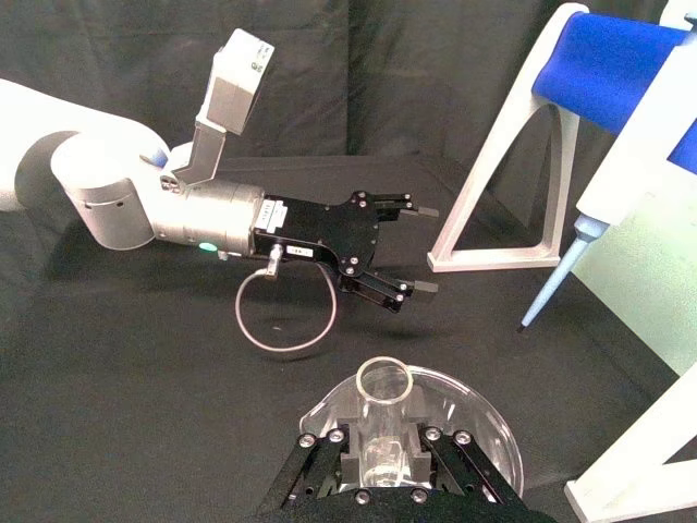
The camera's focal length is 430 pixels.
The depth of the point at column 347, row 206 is 36 cm.
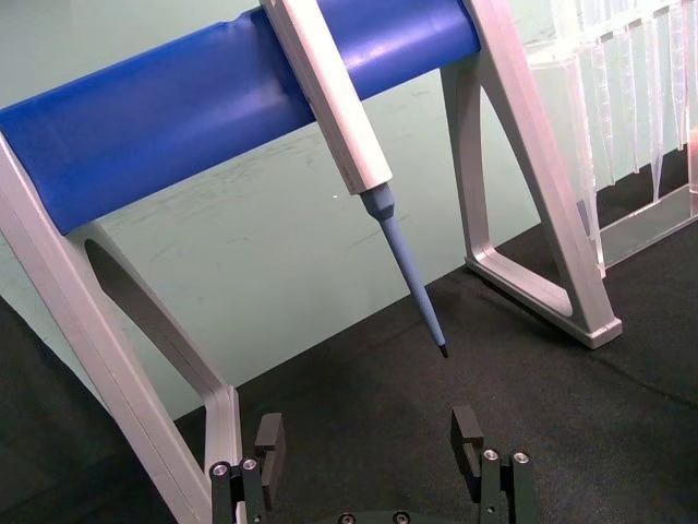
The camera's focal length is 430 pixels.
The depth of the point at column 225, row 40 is 22 cm.
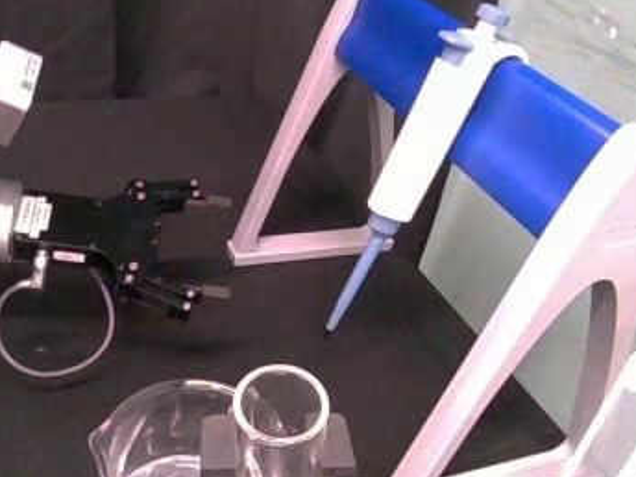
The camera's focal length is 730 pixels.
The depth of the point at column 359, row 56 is 55 cm.
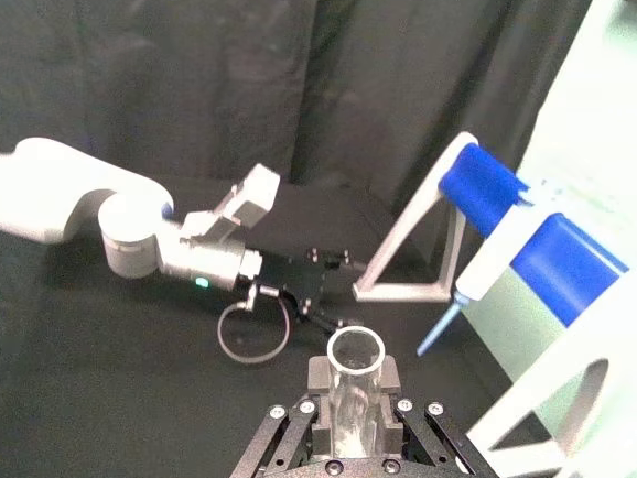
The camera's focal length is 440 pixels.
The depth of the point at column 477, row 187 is 50 cm.
